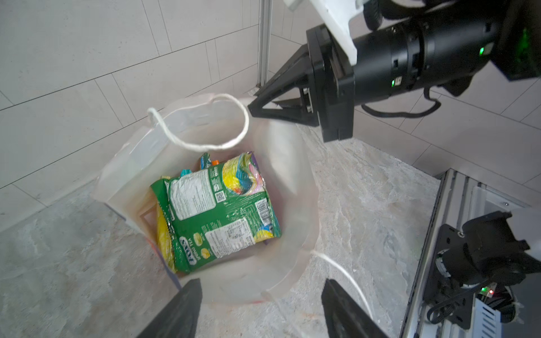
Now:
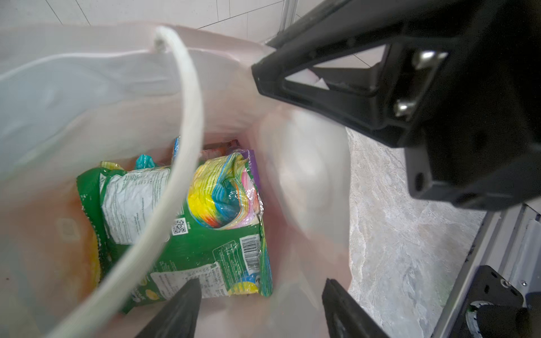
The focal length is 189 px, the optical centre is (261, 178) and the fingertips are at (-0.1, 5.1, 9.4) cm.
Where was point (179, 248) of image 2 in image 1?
[221, 210]
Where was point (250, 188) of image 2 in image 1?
[255, 173]
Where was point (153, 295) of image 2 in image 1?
[206, 253]
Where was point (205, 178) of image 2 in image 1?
[230, 167]
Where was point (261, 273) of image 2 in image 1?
[272, 222]
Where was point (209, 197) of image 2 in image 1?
[235, 177]
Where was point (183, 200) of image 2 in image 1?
[220, 181]
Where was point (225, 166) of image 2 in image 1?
[239, 159]
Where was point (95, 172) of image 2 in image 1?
[161, 181]
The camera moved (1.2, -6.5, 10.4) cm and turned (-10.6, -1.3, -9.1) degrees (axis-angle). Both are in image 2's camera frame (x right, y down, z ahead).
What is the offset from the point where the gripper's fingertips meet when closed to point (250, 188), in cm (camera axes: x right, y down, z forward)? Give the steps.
Same point in image 1: (255, 173)
Lens distortion: small
Without the rotation = (255, 173) rotated by (10.6, 1.3, 9.1) degrees = (263, 137)
Disparity in y = 137 - 188 = -51 px
Pixels from centre = 137 - 178 = -41 px
Depth = (focal length * move down - pixels from centre * move ahead) / disparity = (189 * (-6.5) - (-41) * 10.4) / (-51) = (-1228.5 - (-426.4)) / (-51) = -802.1 / (-51) = 15.7 cm
Right of the camera: about -1.0 cm
Down from the camera: about 0.7 cm
Offset = (right, down, depth) - fingertips = (-1.0, 0.7, 15.7) - (-0.1, 5.1, 9.4) = (-0.9, -4.4, 6.3) cm
Between the fingers? no
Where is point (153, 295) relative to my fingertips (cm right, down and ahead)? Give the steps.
Same point in image 1: (206, 253)
Lens distortion: small
Without the rotation = (206, 253) rotated by (10.6, 1.3, 9.1) degrees = (205, 206)
Disparity in y = 206 - 295 = -89 px
Pixels from centre = 206 - 178 = 28 px
Depth = (focal length * move down - pixels from centre * move ahead) / disparity = (189 * (-6.5) - 28 * 10.4) / (-89) = (-1228.5 - 291.2) / (-89) = -1519.7 / (-89) = 17.1 cm
Right of the camera: about -9.8 cm
Down from the camera: about 9.9 cm
Offset = (right, down, depth) - fingertips = (-9.8, 9.9, 17.1) - (-0.1, 5.1, 9.4) = (-9.7, 4.8, 7.7) cm
Between the fingers? no
